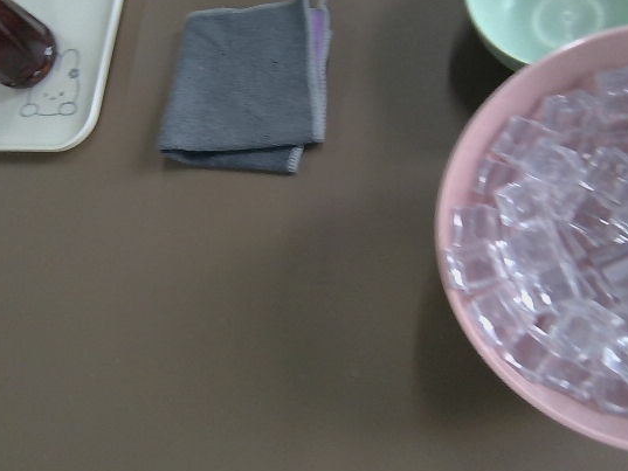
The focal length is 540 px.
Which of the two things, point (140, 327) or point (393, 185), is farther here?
point (140, 327)

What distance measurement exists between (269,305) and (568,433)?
203mm

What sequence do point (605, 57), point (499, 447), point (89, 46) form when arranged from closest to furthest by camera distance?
point (605, 57) < point (499, 447) < point (89, 46)

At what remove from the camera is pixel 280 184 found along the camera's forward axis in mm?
400

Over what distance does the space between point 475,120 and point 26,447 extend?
395 mm

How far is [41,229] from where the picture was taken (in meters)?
0.457

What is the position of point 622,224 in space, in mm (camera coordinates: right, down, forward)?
(168, -6, 290)

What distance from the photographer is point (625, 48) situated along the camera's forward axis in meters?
0.271

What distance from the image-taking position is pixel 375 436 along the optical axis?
0.341 meters

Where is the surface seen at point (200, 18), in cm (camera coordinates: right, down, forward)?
(-9.3, -17.9, 44.5)

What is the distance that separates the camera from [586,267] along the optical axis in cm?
29.0

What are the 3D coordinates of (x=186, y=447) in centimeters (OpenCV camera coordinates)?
(-8.7, 14.5, 37.6)

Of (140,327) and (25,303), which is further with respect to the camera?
(25,303)

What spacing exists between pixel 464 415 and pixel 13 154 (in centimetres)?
43.1

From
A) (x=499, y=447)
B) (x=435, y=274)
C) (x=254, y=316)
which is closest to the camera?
(x=499, y=447)

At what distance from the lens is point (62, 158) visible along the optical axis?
0.467 meters

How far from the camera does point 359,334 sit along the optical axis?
35.8 centimetres

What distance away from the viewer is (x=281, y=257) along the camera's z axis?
38.7cm

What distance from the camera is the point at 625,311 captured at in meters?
0.277

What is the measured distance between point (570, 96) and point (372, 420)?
0.736ft

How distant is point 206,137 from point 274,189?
0.218 feet

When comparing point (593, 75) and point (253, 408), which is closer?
point (593, 75)

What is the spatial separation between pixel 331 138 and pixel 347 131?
1.3 centimetres
